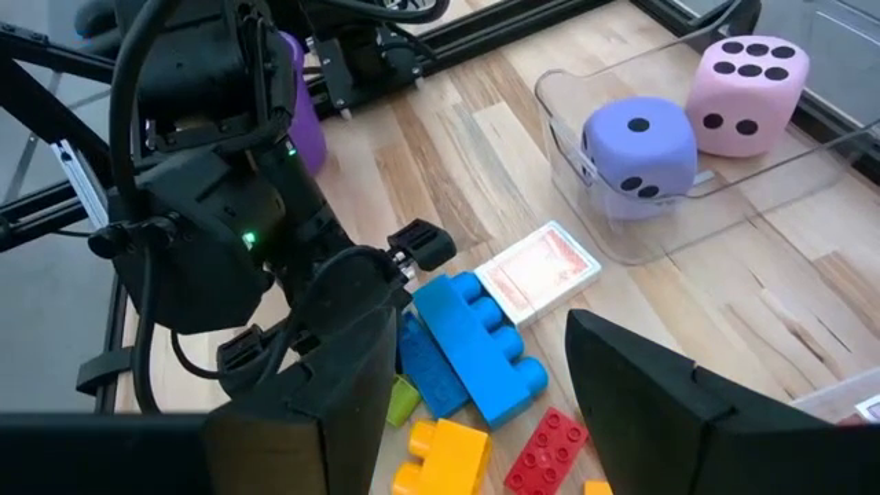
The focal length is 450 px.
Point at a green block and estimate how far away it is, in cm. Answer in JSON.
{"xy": [404, 393], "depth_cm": 35.5}
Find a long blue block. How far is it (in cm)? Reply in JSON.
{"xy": [481, 344], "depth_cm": 35.4}
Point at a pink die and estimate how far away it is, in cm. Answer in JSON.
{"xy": [752, 69], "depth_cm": 37.7}
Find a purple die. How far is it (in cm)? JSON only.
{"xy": [640, 142], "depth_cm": 35.9}
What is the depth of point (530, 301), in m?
0.376
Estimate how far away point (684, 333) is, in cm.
35.3
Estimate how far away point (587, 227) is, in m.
0.424
